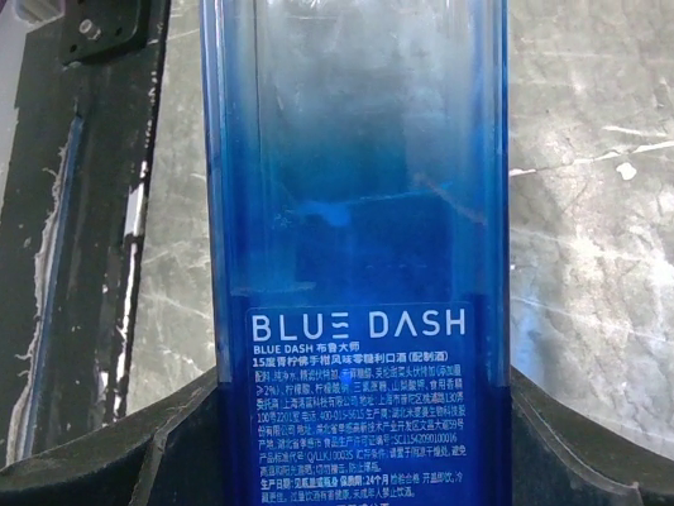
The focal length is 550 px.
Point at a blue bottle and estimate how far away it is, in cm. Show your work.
Position in the image: (357, 132)
Edges: (215, 305), (506, 301)
Span in pixels = √((506 - 215)² + (305 - 301)²) = 291 px
True span ≈ 5.7 cm
Distance = focal length × true span / span in pixels = 550 × 5.7 / 291 = 10.8 cm
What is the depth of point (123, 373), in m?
0.293
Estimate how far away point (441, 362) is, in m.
0.106
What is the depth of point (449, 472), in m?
0.106
